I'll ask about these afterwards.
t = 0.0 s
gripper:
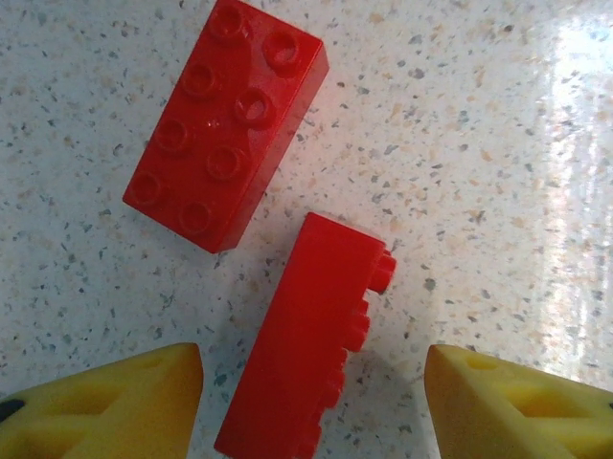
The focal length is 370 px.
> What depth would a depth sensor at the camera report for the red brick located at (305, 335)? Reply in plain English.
The depth is 8.6 cm.
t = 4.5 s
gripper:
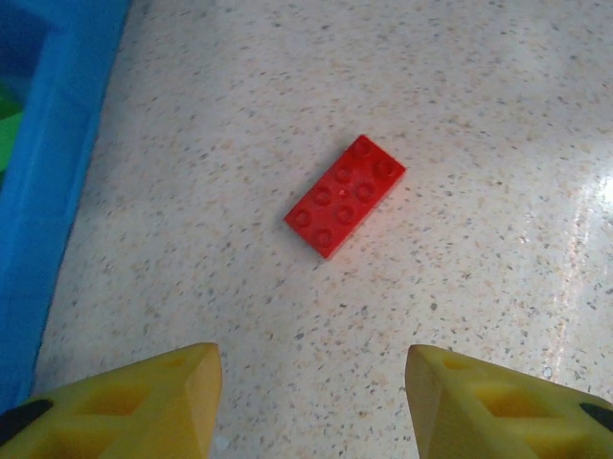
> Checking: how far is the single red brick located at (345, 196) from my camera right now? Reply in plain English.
19.6 cm from the camera.
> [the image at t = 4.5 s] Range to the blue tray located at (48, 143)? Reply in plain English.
19.2 cm or so.
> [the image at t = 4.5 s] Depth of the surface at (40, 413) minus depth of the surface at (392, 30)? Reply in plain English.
Depth difference is -16.7 cm.
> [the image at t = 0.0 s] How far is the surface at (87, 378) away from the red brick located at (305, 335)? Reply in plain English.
4.5 cm
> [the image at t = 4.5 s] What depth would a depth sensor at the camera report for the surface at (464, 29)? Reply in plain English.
About 22.0 cm.
